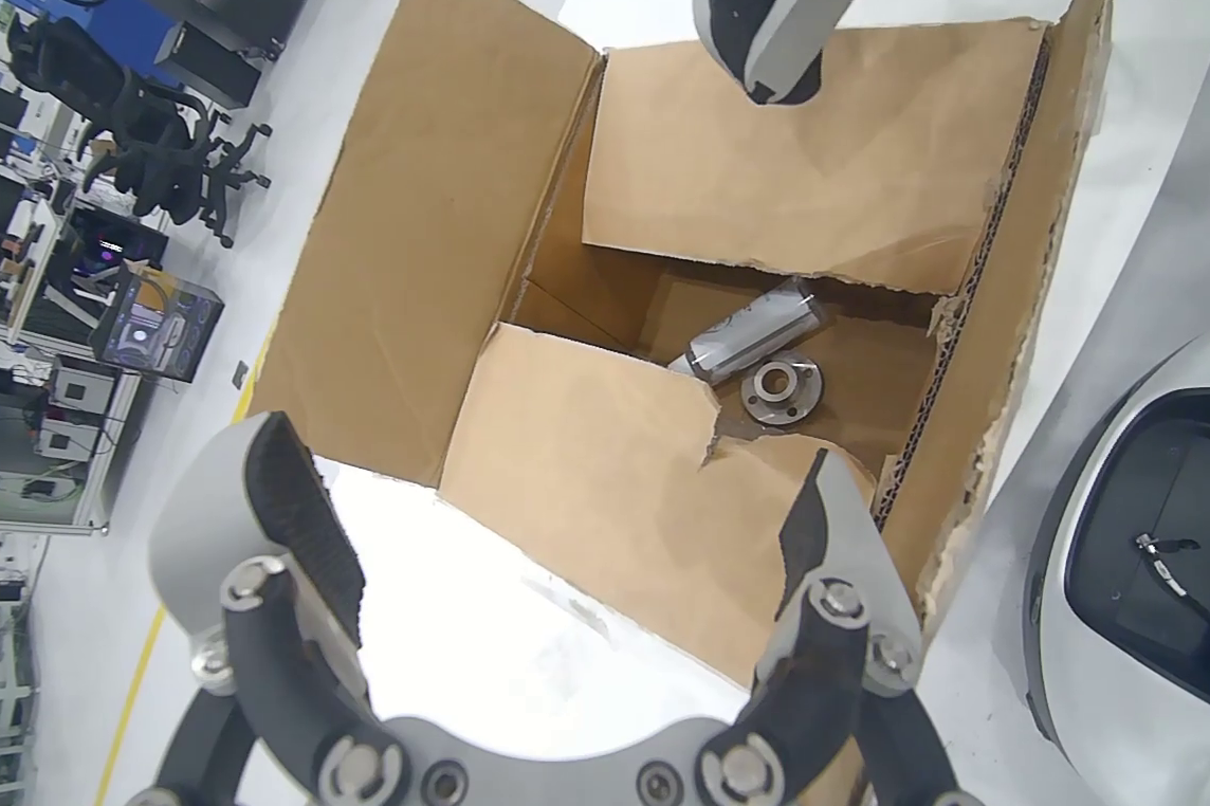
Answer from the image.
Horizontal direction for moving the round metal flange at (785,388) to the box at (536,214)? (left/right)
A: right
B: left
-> B
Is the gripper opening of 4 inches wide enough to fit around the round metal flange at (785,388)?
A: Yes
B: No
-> A
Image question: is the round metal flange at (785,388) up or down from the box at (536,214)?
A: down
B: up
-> A
